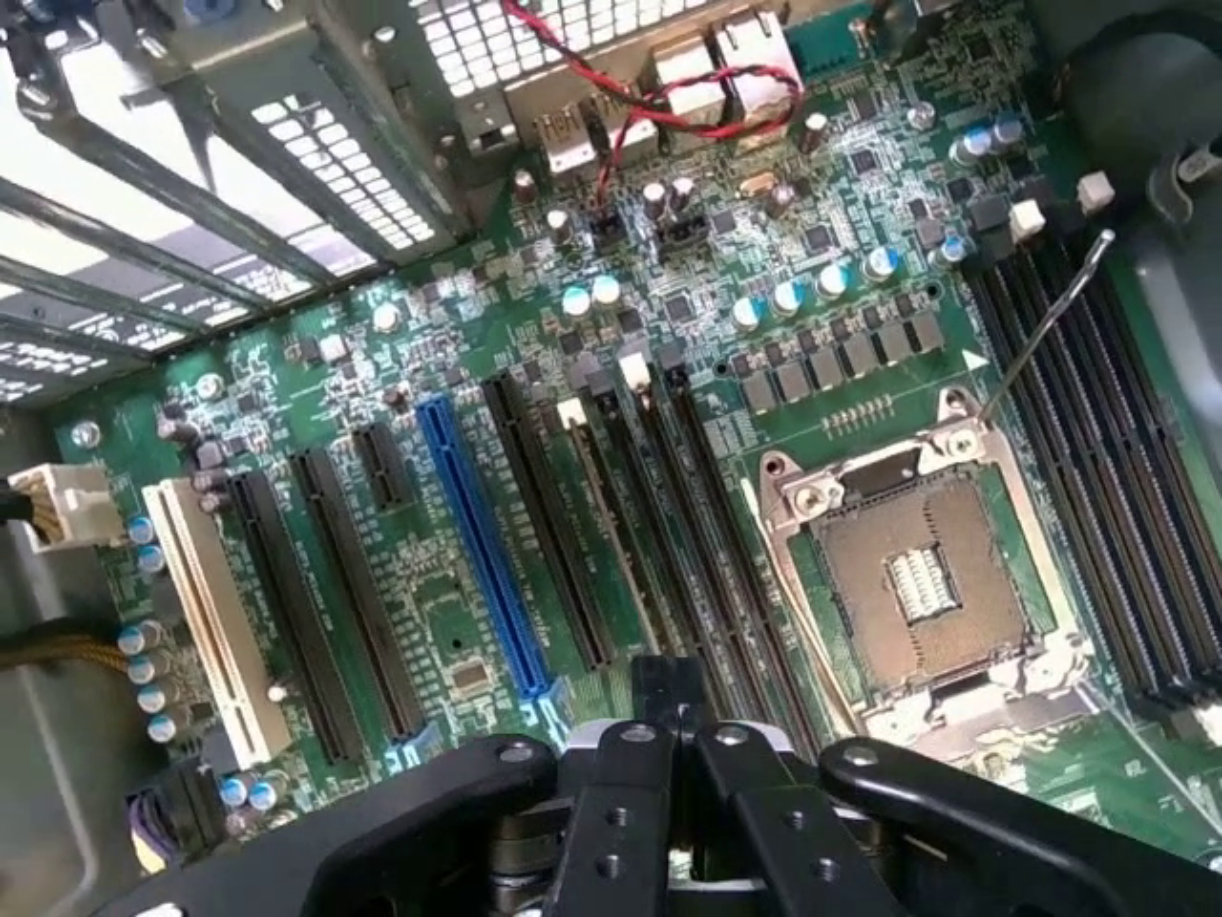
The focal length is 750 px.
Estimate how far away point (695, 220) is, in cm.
21.5
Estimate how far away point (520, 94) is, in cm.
19.5
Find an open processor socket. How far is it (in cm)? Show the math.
Location: (919, 574)
Edges: (875, 451), (982, 741)
Size in the image = √((982 - 875)² + (741 - 451)²) = 309 px
Actual size ≈ 8.6 cm
Distance = focal length · actual size / size in the image = 750 · 8.6 / 309 = 20.9 cm
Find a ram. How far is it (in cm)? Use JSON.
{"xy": [608, 514], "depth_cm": 22.0}
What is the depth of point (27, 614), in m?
0.210
